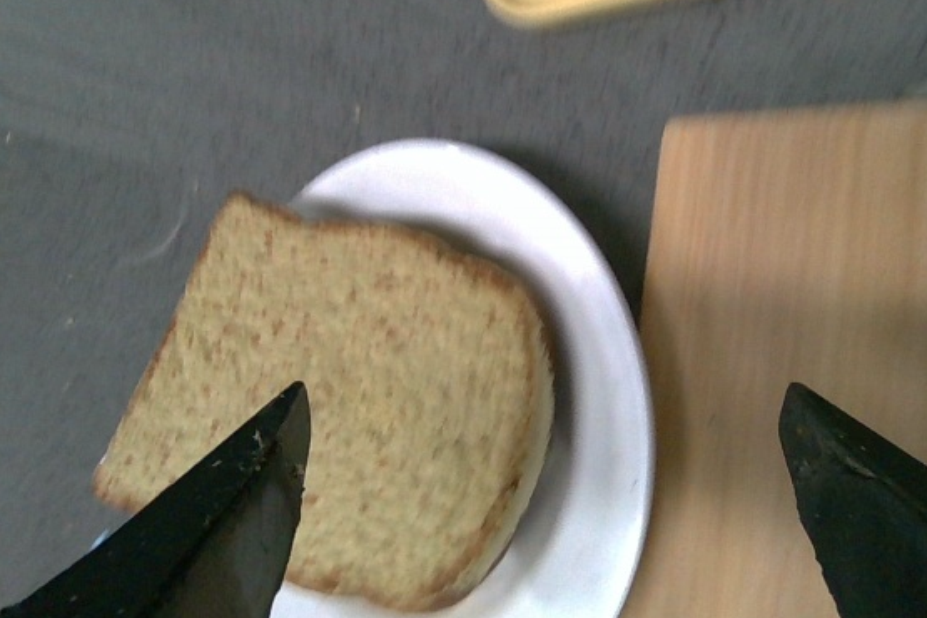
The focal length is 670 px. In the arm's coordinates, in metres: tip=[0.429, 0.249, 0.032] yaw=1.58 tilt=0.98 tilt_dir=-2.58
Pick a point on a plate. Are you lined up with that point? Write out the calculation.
Plate: pixel (560, 585)
Spot straight below the gripper: (720, 415)
Offset right in the image ≈ -0.044 m
Offset up in the image ≈ -0.046 m
Image right, in the arm's axes = (cos(yaw), sin(yaw)) = (cos(1.58), sin(1.58)) = (-0.009, 1.000)
Image up, in the arm's axes = (-sin(yaw), cos(yaw)) = (-1.000, -0.009)
Move = offset right · image right + offset up · image up = -0.044 · (-0.009, 1.000) + (-0.046) · (-1.000, -0.009) = (0.046, -0.044) m
Goal = tip + move = (0.429, 0.249) + (0.046, -0.044) = (0.475, 0.205) m
Distance to move = √(0.046² + (-0.044)²) = 0.064 m
Lined up (within 0.02 m)? 0.064 ≥ 0.02, so no
